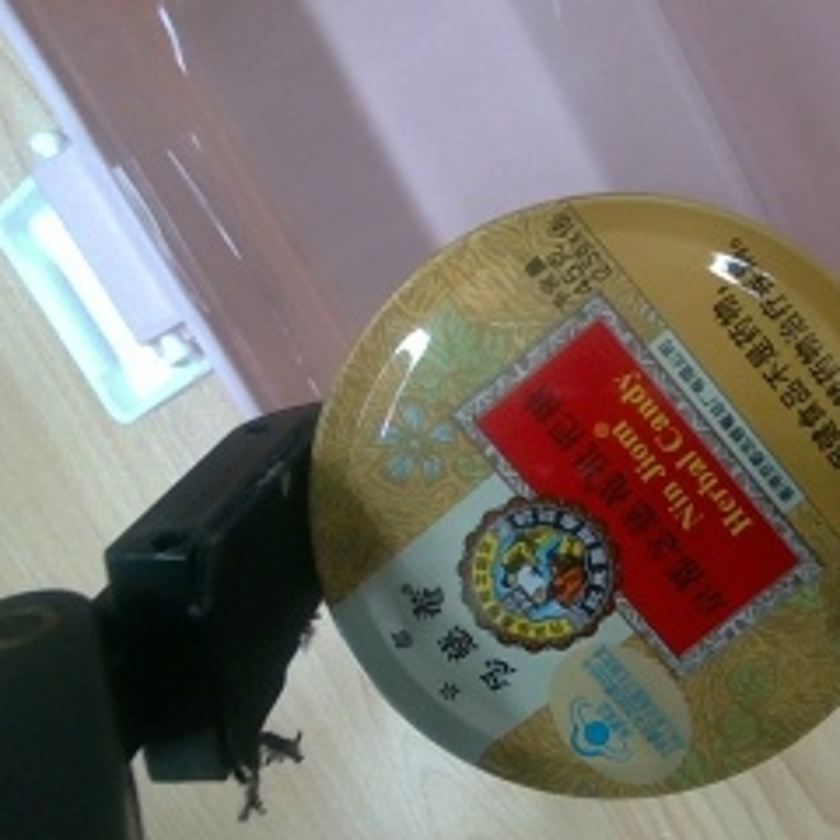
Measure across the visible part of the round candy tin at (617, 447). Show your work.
True span ~ 6.6 cm
Opposite edges: (617, 197), (617, 796)
Span in the image = 796 - 197 = 599 px
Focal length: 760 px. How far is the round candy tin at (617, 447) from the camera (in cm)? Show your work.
Distance = focal length * true span / span in the image = 760 * 6.6 / 599 = 8.4 cm
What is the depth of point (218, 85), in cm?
23.3
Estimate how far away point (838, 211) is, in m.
0.21
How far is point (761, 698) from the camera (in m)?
0.09
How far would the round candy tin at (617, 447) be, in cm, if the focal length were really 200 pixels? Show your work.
Distance = focal length * true span / span in the image = 200 * 6.6 / 599 = 2.2 cm
